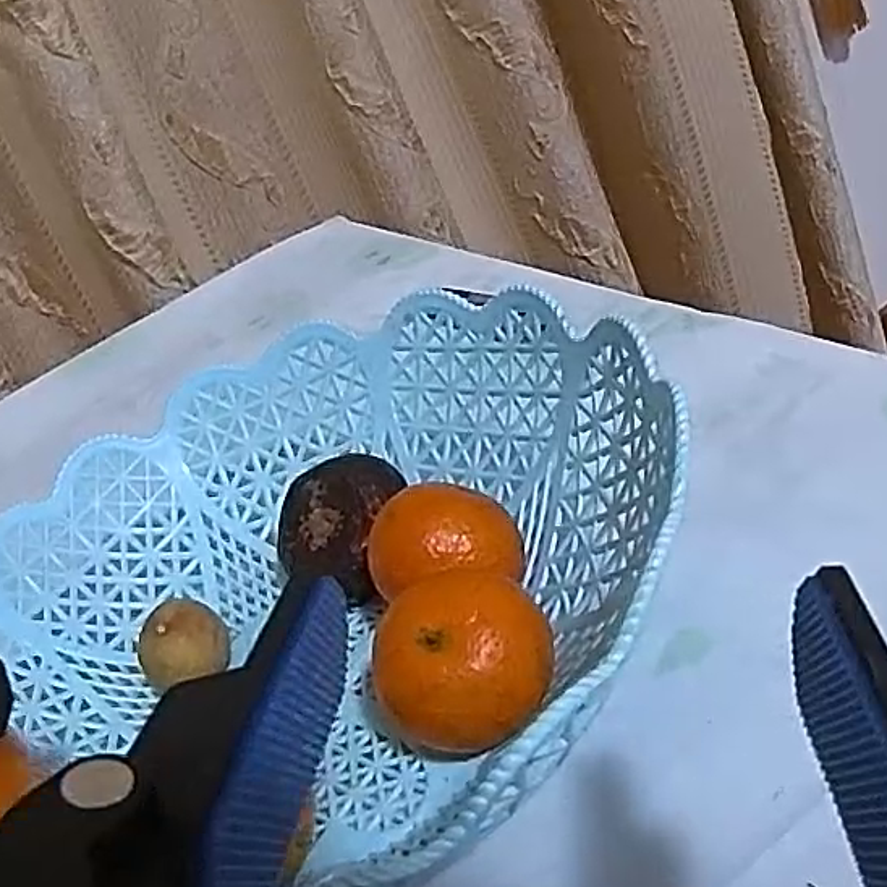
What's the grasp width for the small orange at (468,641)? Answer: about 3.7 centimetres
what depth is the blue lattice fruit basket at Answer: about 27.5 centimetres
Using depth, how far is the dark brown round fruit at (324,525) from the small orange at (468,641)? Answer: about 8.4 centimetres
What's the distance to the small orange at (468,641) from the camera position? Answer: about 19.3 centimetres
